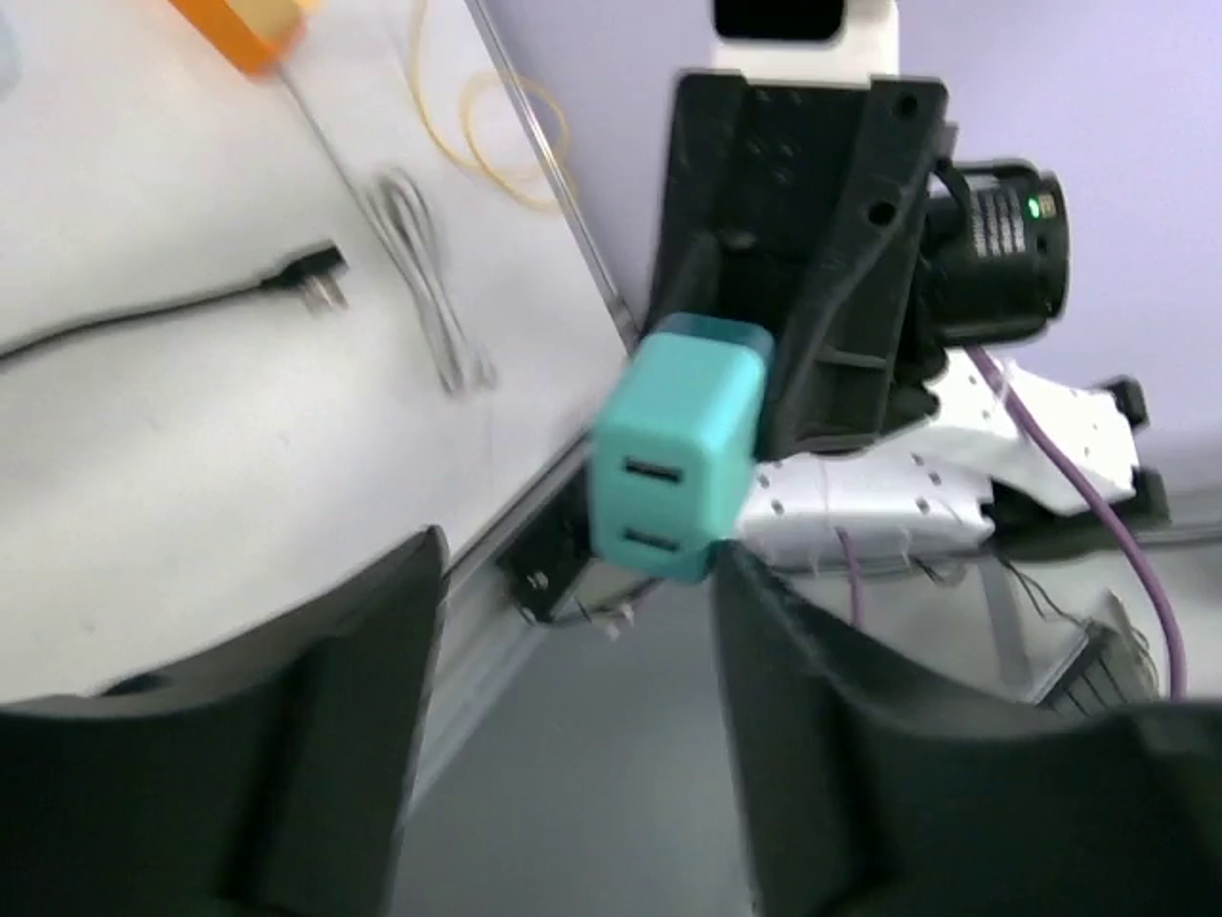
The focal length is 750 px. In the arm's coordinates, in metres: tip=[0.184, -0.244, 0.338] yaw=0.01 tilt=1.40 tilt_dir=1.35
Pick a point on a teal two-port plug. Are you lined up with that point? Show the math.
Teal two-port plug: pixel (673, 438)
Where the gripper would land if lowered vertically: (19, 666)
Gap right in the picture ≈ -0.007 m (as if seen from straight overhead; perspective puts the point's pixel right of the landing spot)
Gap up in the picture ≈ 0.015 m
Picture right, in the arm's axes = (cos(yaw), sin(yaw)) = (cos(0.01), sin(0.01)) = (1.000, 0.010)
Picture up, in the arm's axes = (-sin(yaw), cos(yaw)) = (-0.010, 1.000)
Move = gap right * picture right + gap up * picture up = -0.007 * (1.000, 0.010) + 0.015 * (-0.010, 1.000) = (-0.007, 0.015) m
New position = tip + move = (0.184, -0.244) + (-0.007, 0.015) = (0.177, -0.229) m
Distance to move = sqrt((-0.007)^2 + 0.015^2) = 0.017 m
Lined up (within 0.02 m)? 0.017 < 0.02, so yes
